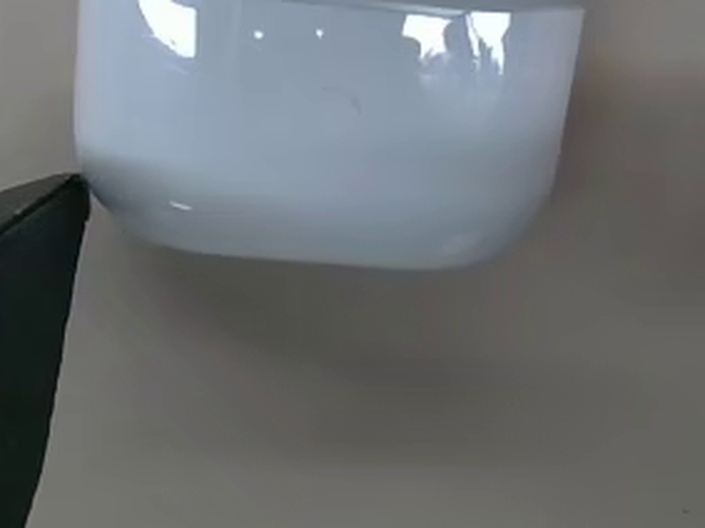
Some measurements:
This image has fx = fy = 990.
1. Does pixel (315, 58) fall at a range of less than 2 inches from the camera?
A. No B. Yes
A. No
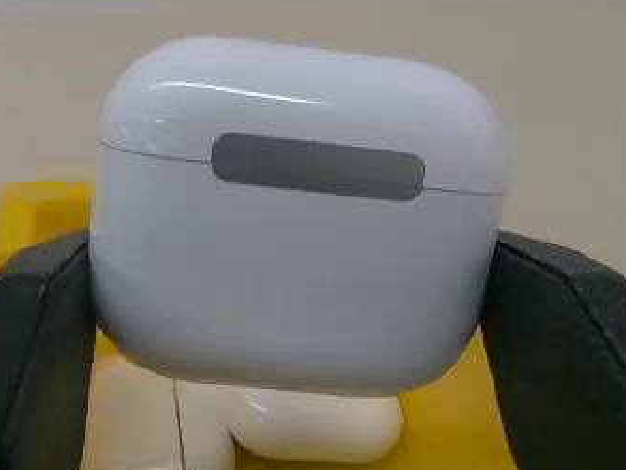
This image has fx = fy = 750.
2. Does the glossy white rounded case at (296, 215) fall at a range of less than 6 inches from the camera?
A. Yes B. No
A. Yes
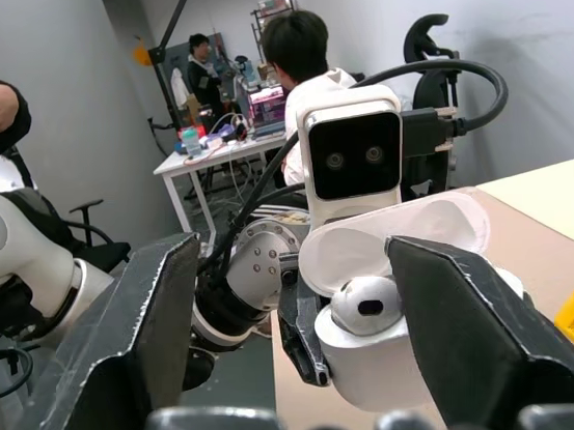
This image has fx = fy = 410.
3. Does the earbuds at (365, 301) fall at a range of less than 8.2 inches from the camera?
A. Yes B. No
A. Yes
